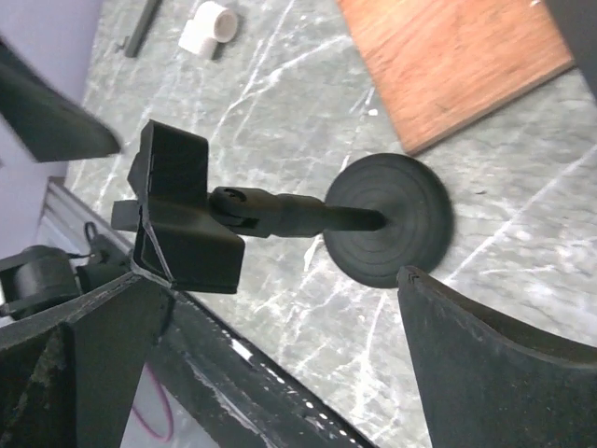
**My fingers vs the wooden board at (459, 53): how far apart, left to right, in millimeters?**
right 125 mm

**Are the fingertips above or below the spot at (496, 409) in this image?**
above

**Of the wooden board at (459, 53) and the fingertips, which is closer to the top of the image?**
the wooden board at (459, 53)

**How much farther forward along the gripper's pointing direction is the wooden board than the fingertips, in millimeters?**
~198 mm

